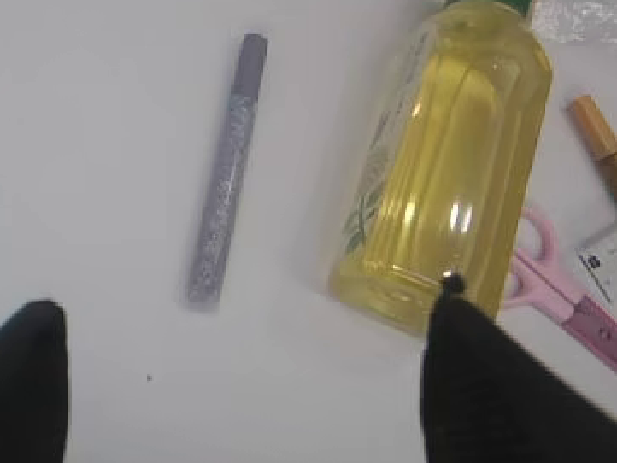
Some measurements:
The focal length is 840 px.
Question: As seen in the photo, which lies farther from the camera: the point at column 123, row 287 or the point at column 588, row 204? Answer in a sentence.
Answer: The point at column 588, row 204 is further away.

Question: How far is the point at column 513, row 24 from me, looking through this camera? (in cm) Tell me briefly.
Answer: Roughly 37.1 centimetres from the viewpoint.

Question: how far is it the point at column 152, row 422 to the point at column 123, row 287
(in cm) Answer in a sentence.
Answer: It's about 5.4 centimetres.

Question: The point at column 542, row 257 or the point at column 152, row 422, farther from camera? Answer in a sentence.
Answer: The point at column 542, row 257, it's more distant.

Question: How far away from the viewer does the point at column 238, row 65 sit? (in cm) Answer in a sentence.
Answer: I'd say 37.7 centimetres.

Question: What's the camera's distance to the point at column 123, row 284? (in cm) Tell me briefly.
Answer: 34.3 centimetres or so.

